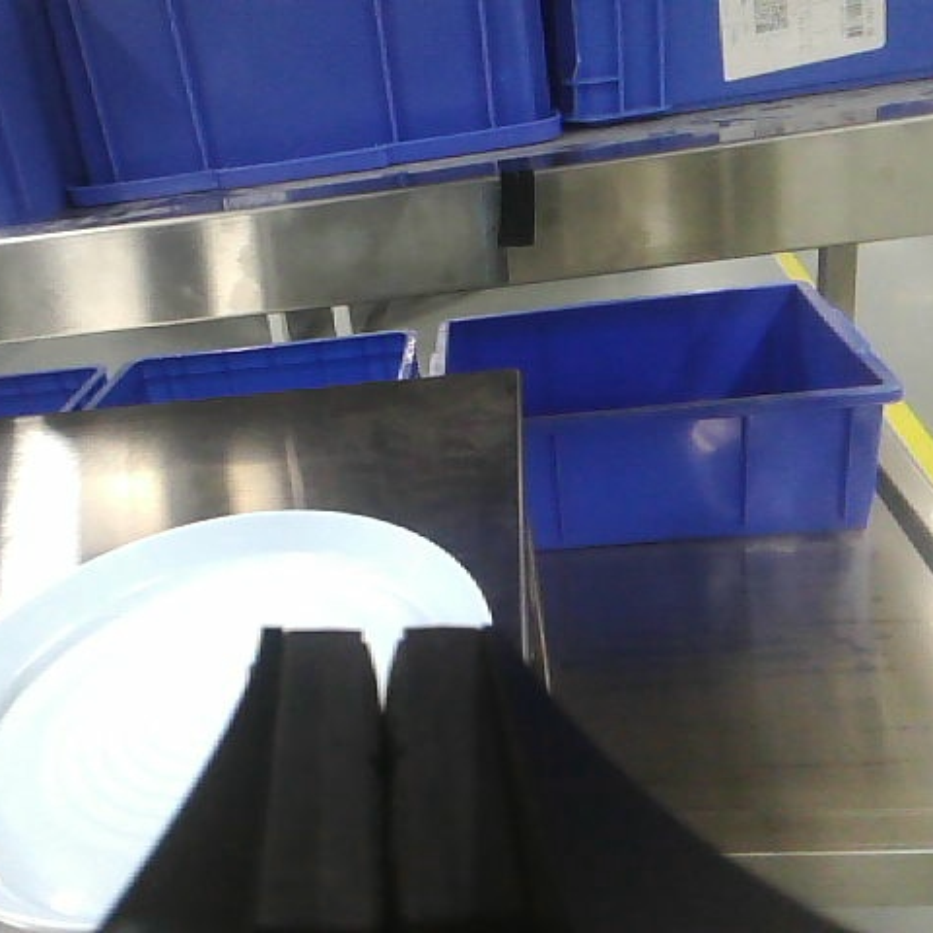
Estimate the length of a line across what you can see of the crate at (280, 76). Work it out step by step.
Actual span: about 33.3 cm
Opposite edges: (73, 102), (544, 45)
Span in pixels = sqrt((544 - 73)^2 + (102 - 45)^2) = 474 px
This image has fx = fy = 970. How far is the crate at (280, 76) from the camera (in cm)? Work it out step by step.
Depth = focal length * actual span / span in pixels = 970 * 33.3 / 474 = 68.1 cm
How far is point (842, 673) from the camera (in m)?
0.869
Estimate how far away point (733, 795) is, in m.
0.764
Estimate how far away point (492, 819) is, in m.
0.084
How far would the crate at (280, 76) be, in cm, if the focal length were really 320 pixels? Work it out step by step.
Depth = focal length * actual span / span in pixels = 320 * 33.3 / 474 = 22.5 cm
